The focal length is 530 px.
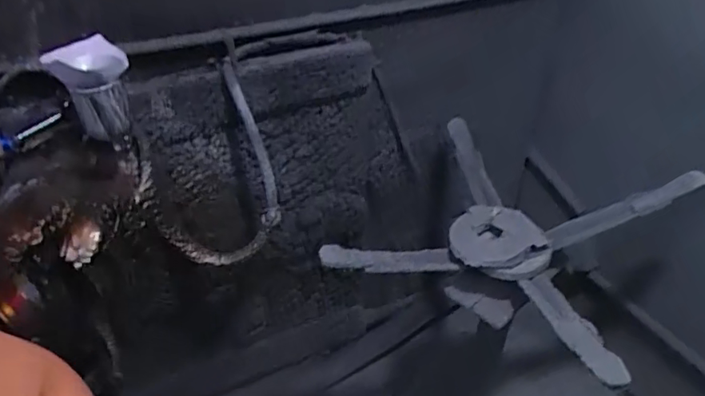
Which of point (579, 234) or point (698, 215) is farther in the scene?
point (698, 215)

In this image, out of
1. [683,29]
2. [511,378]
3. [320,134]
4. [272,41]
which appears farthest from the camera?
[511,378]

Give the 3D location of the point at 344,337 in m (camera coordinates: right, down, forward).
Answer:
(-0.023, 0.430, 1.643)

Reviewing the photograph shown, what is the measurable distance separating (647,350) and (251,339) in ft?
3.60

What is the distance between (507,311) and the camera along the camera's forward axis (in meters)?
1.02

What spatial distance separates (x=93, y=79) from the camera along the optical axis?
2.434 feet

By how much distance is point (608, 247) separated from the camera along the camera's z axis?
1483 mm

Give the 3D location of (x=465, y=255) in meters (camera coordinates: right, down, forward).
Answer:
(0.214, 0.108, 1.007)

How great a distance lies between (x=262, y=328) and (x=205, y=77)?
776mm

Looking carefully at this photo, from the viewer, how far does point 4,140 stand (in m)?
0.82

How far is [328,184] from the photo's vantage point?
4.089 feet

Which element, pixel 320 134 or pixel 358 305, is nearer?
pixel 320 134

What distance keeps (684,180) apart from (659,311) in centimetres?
58.8

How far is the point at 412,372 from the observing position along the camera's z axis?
1.73 m

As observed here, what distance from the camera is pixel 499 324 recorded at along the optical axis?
1.03 m

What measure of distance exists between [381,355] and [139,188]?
105.4 cm

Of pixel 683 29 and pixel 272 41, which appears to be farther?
pixel 683 29

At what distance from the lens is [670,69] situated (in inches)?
56.92

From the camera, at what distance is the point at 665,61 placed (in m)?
1.43

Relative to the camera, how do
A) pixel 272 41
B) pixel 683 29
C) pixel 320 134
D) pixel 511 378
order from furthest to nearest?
pixel 511 378 > pixel 683 29 > pixel 320 134 > pixel 272 41

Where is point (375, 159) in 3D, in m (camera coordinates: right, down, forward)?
(0.056, -0.095, 1.299)

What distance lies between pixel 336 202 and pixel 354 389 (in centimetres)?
67.8

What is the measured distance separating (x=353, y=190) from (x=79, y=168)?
0.62 m
